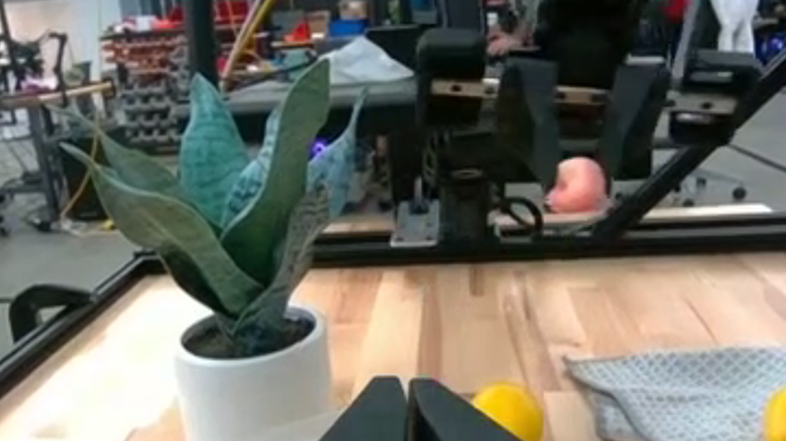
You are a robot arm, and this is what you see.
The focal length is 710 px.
Q: To move the potted plant away from the middle of the image, do I slide it left or right?
[a] left [b] right
A: [a]
Q: Which way should the potted plant slide to reach the nearer side edge of the photo, right or left?
[a] left [b] right
A: [a]
